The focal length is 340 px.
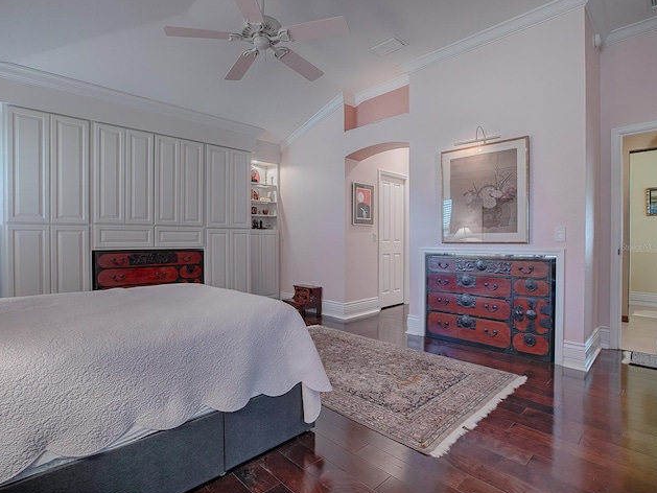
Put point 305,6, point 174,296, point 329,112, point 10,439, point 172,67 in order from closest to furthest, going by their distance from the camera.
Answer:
point 10,439 → point 174,296 → point 305,6 → point 172,67 → point 329,112

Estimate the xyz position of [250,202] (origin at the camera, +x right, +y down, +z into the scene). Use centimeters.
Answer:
(-119, -67, 517)

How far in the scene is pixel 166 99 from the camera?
166 inches

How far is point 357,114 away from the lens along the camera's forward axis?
487cm

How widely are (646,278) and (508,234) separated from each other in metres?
3.87

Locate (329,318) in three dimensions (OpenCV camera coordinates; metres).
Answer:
(0.01, 1.00, 4.78)

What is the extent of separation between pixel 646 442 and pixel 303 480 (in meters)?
1.80

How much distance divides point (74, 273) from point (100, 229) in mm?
545

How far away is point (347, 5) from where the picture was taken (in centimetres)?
300

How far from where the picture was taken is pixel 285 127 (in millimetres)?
5339

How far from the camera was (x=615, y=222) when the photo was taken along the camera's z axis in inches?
134

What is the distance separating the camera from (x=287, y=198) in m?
5.71

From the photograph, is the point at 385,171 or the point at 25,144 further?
the point at 385,171

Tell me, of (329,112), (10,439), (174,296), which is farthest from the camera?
(329,112)

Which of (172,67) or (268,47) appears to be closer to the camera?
(268,47)

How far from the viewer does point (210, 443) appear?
57.8 inches

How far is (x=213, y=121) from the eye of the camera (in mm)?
4757

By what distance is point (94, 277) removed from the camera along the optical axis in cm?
385

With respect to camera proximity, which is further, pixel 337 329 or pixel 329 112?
pixel 329 112

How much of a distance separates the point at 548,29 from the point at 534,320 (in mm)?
2604

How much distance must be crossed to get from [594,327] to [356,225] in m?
2.89

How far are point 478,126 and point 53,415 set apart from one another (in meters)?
3.82

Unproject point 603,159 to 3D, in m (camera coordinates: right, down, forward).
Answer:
(2.74, -0.87, 3.42)
